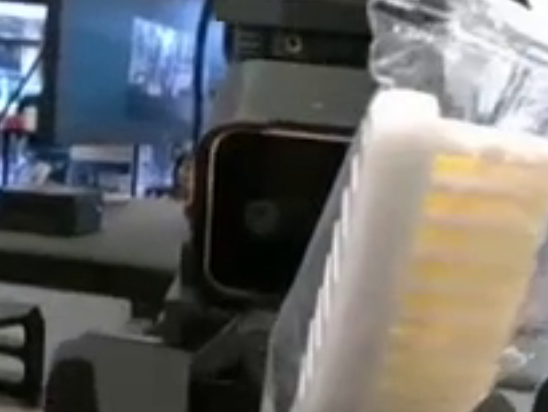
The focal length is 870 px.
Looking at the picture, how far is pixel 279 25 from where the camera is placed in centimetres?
24.5

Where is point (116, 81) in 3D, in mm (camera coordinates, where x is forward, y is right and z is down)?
(1056, -191, -147)

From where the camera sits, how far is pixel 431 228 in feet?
0.271

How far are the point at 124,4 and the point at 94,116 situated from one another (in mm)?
150

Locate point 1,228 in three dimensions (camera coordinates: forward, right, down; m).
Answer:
(1.077, -0.346, 0.029)

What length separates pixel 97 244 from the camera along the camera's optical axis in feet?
3.504

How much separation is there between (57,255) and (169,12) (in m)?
0.384

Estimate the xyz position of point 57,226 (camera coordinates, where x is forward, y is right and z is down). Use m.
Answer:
(1.079, -0.274, 0.026)

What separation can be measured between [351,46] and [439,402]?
17.0cm

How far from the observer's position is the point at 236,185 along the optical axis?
7.75 inches

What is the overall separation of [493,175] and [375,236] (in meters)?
0.012

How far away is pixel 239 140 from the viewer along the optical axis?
0.632ft

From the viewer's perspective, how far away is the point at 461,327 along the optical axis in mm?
85

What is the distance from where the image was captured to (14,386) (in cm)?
19.6

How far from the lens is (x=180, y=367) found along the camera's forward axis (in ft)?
0.563

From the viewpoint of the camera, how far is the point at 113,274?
1019 millimetres
